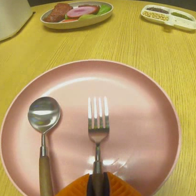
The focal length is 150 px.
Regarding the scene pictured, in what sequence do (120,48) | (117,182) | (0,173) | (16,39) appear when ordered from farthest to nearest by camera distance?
(16,39) → (120,48) → (0,173) → (117,182)

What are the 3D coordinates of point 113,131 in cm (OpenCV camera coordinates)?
(1.7, 4.3, 17.0)

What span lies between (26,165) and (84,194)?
91 millimetres

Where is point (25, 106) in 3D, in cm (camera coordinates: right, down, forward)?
(-9.6, 1.1, 18.9)

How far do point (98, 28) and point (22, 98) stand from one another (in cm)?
26.4

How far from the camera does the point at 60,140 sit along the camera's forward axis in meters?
0.17

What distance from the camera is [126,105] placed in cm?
18.5

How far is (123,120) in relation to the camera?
17.5 cm

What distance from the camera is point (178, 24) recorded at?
317 millimetres

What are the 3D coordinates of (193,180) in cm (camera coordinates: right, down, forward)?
(11.0, 10.3, 12.7)

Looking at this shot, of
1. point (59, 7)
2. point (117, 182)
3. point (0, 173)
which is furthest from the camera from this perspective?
point (59, 7)

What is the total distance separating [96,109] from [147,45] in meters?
0.19

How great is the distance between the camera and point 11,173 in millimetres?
126

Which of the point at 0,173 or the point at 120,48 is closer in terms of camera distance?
the point at 0,173

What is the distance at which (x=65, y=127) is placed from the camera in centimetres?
17.9

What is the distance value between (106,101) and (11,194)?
0.605 ft

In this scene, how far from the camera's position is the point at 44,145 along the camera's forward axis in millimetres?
156

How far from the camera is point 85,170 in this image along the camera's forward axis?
147 millimetres

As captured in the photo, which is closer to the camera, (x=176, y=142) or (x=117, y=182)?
(x=117, y=182)

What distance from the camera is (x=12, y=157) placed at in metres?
0.14

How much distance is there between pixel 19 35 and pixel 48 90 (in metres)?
0.30

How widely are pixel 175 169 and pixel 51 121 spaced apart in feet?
0.52

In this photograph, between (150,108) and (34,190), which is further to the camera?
(150,108)
